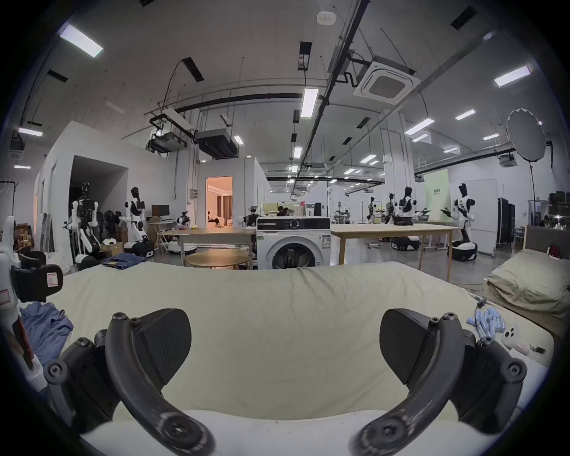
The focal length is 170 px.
Does the camera see the surface at (293, 303) from a shorter distance than the surface at (387, 99)?
A) No B) Yes
B

The surface at (195, 239) and the surface at (348, 169): which is further from the camera?
A) the surface at (348, 169) B) the surface at (195, 239)
A

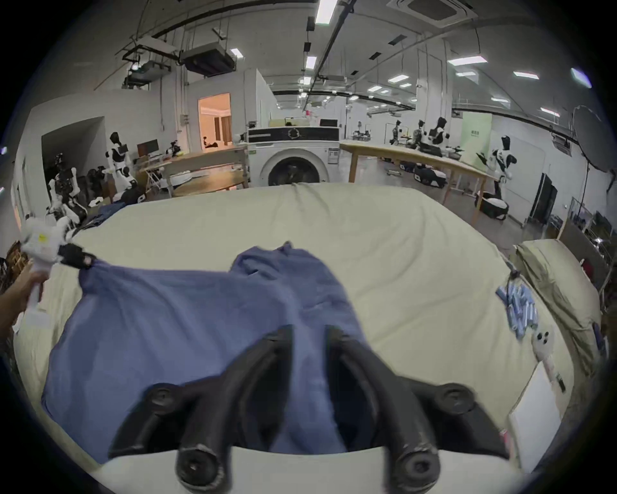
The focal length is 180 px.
Does the camera see the surface at (259, 144) from a shorter distance than the surface at (440, 254)?
A) Yes B) No
B

The surface at (464, 285) and the surface at (444, 136): which is further from the camera?
A) the surface at (444, 136) B) the surface at (464, 285)
A

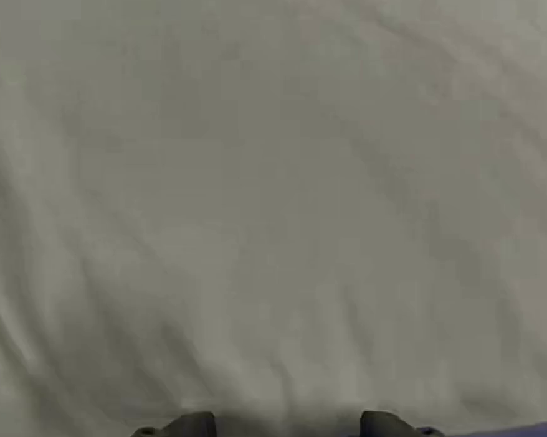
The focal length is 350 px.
Does the camera see the surface at (387, 13) from a shorter distance than the surface at (370, 73)?
A) No B) Yes
A

The surface at (425, 110) and the surface at (457, 1): which is further from the camera?
A) the surface at (425, 110) B) the surface at (457, 1)
B

